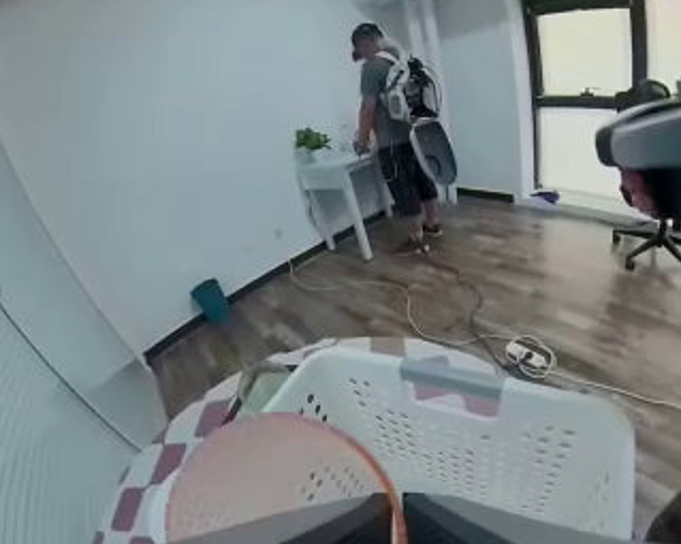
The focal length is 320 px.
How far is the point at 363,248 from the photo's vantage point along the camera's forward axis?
8.366 feet

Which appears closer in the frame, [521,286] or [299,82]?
[521,286]

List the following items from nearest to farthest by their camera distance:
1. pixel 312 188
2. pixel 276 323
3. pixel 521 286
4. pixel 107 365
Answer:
pixel 107 365, pixel 521 286, pixel 276 323, pixel 312 188

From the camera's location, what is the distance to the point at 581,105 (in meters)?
2.169

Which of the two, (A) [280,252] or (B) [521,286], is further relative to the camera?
(A) [280,252]

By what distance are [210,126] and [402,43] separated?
1.891 m

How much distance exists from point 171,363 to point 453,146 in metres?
3.091

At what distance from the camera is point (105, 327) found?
1762 millimetres

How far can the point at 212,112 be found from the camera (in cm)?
220.3

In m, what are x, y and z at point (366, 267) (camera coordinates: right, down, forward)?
(0.190, -0.035, 2.459)

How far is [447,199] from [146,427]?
3131 mm

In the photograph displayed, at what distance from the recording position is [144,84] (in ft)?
6.247

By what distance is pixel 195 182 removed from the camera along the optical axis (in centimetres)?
224.6

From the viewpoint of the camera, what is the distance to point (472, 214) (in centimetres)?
281.0

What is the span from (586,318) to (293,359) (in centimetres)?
152.8

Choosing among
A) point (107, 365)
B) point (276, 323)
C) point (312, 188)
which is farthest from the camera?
point (312, 188)

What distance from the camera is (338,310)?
6.778 feet

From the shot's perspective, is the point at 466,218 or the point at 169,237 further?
the point at 466,218

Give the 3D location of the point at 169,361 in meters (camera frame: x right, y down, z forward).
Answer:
(-1.245, 0.598, 2.193)

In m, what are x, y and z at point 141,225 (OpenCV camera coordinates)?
(-1.315, -0.345, 2.080)

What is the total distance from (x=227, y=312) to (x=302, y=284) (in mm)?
608

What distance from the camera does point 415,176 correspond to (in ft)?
7.178

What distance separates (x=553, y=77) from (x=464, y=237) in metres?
1.651
